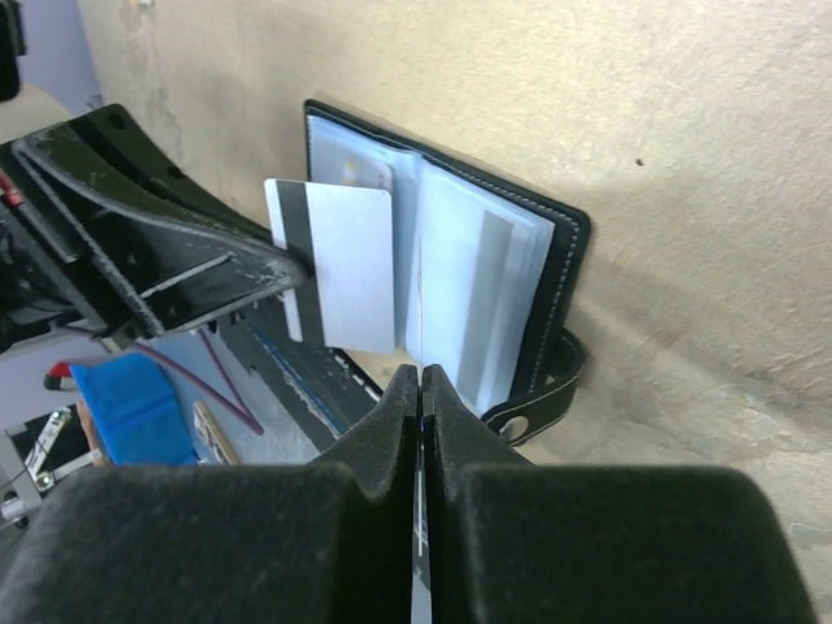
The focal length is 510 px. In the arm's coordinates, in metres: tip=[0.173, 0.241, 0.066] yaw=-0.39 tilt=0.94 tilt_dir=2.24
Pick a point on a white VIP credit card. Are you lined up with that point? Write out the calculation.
White VIP credit card: pixel (336, 228)
Spot straight below the gripper: (528, 322)
Error right in the picture ≈ -0.082 m
Error up in the picture ≈ 0.019 m
Picture right, in the arm's axes = (cos(yaw), sin(yaw)) = (cos(-0.39), sin(-0.39)) = (0.925, -0.380)
Picture up, in the arm's axes = (-sin(yaw), cos(yaw)) = (0.380, 0.925)
Move = error right * picture right + error up * picture up = -0.082 * (0.925, -0.380) + 0.019 * (0.380, 0.925) = (-0.069, 0.049) m
Target = tip + move = (0.173, 0.241) + (-0.069, 0.049) = (0.104, 0.290) m
Length of the move = sqrt((-0.069)^2 + 0.049^2) = 0.085 m
Lined up (within 0.02 m)? 0.085 >= 0.02, so no
